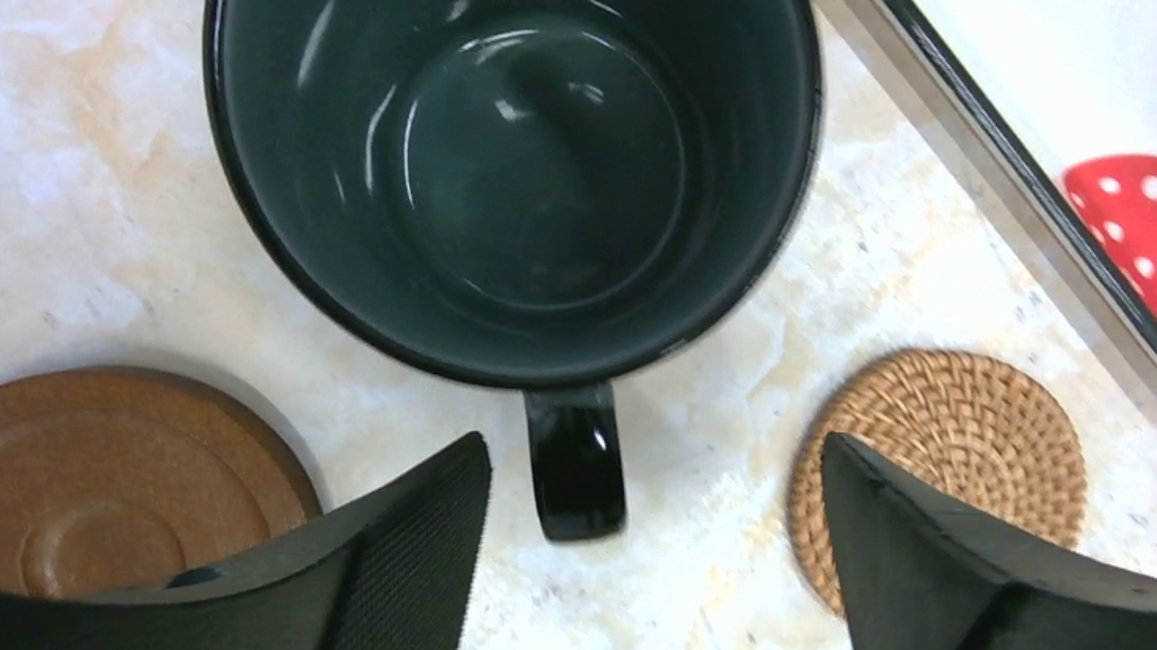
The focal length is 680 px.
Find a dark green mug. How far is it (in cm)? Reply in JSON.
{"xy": [518, 155], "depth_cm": 18.3}
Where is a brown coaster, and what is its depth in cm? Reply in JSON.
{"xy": [143, 480], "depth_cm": 17.9}
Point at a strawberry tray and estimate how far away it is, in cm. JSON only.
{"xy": [1131, 90], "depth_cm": 20.9}
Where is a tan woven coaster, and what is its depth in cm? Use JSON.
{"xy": [950, 411], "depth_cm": 21.1}
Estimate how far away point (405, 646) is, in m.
0.10
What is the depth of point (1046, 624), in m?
0.06
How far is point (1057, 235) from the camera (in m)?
0.20
